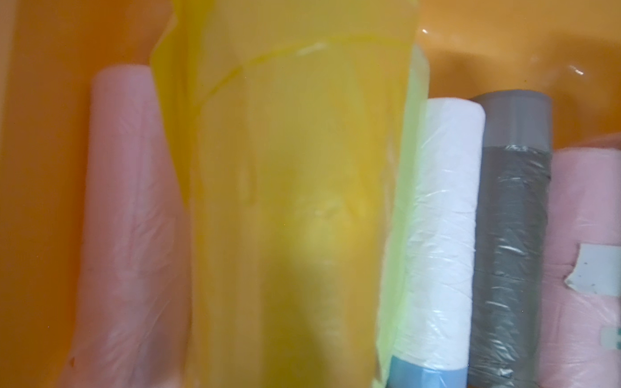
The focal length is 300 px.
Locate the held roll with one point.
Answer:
(296, 227)

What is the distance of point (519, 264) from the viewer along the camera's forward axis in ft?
0.537

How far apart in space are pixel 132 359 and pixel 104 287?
25mm

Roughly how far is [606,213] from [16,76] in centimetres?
25.6

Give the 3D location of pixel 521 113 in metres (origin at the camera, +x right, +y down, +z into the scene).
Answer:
(0.106, -0.038, 0.171)

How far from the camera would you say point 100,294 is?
0.095m

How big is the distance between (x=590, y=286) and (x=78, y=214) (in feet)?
0.796

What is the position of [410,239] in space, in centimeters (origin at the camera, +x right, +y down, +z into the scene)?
(4.5, 2.0, 14.5)

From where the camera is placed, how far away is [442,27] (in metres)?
0.201

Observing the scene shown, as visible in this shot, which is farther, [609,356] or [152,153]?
[609,356]

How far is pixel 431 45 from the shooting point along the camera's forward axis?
20.6cm

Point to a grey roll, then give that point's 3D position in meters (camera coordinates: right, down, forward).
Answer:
(510,251), at (0.099, 0.028, 0.164)

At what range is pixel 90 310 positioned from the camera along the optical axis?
0.094 metres

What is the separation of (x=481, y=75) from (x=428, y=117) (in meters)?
0.099

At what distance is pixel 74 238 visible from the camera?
0.337ft

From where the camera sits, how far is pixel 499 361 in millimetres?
156

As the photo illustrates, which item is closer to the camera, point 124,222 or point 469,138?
point 124,222

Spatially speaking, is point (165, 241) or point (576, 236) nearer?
point (165, 241)

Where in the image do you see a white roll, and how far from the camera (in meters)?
[441, 236], 0.146 meters

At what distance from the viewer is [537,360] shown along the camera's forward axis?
166 mm
